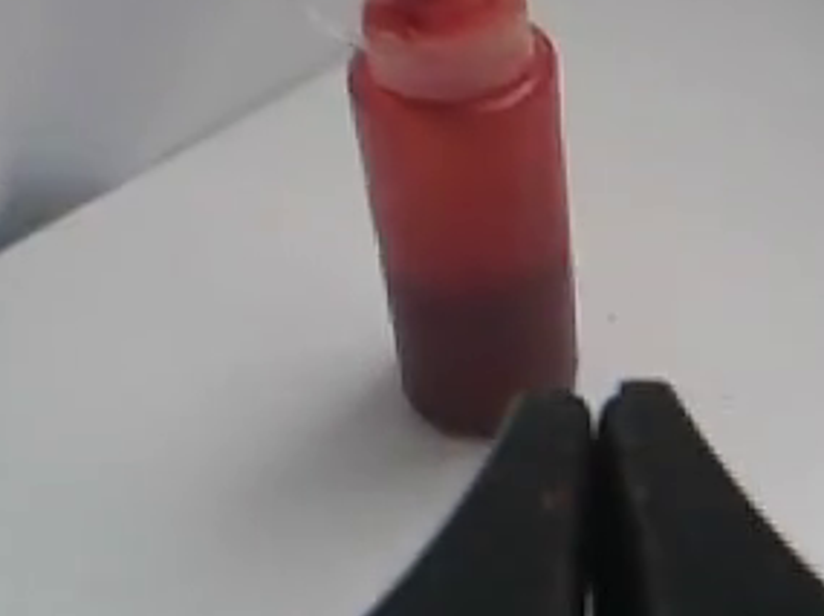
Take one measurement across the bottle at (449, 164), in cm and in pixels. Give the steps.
True size ≈ 6.3 cm
Endpoints: (365, 179), (561, 146)
Size in pixels = sqrt((561 - 365)^2 + (179 - 146)^2) = 199 px
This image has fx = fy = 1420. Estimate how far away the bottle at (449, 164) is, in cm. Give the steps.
Distance = focal length * true size / size in pixels = 1420 * 6.3 / 199 = 45.0 cm
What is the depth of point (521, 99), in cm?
42.9
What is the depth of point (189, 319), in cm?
57.7
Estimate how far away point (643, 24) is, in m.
0.73
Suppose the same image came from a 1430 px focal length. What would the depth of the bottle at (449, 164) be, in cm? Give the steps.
Distance = focal length * true size / size in pixels = 1430 * 6.3 / 199 = 45.3 cm
